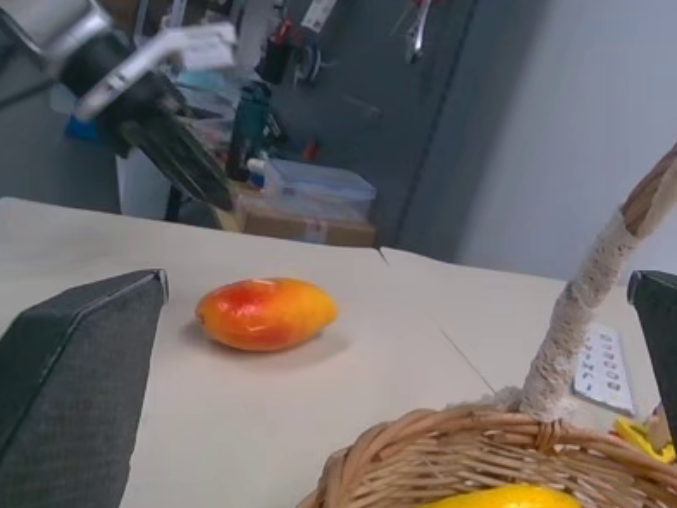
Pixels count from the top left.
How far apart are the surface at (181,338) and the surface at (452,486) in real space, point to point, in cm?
Estimated: 27.5cm.
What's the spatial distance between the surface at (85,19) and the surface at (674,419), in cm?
My estimate is 43.1cm.
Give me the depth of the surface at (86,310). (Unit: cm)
Depth: 7.7cm.
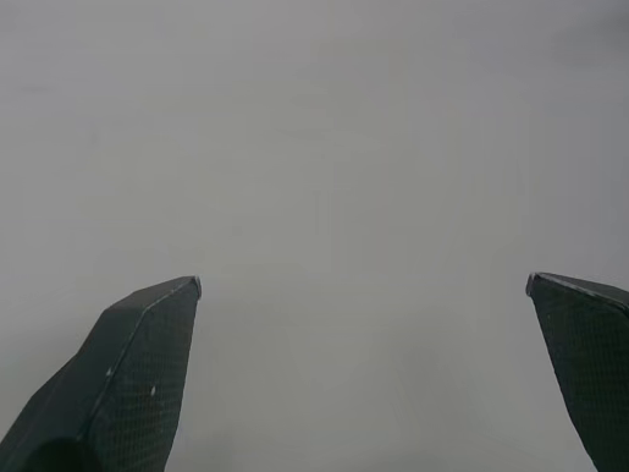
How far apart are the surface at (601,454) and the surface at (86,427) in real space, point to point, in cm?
Estimated: 7.6cm.
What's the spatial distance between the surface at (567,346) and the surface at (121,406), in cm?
My estimate is 7.5cm.
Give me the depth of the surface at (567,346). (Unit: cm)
Depth: 8.6cm.
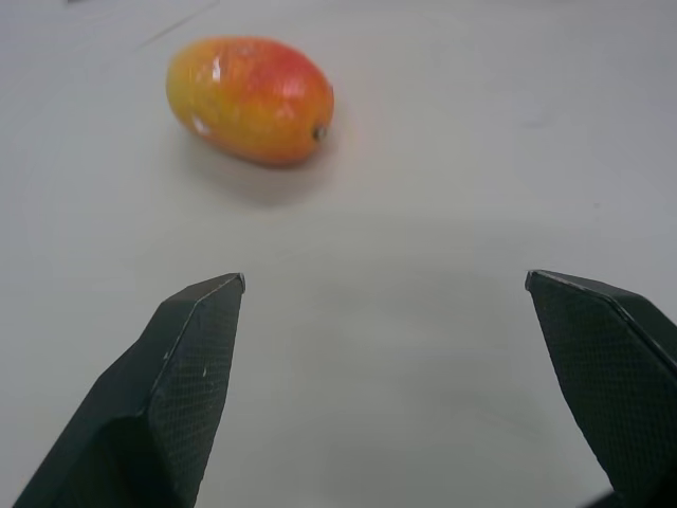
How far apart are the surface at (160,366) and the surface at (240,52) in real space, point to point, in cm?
Estimated: 17.3cm.
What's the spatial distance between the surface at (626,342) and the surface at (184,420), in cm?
My estimate is 7.2cm.
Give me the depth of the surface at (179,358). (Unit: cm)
Depth: 6.4cm.
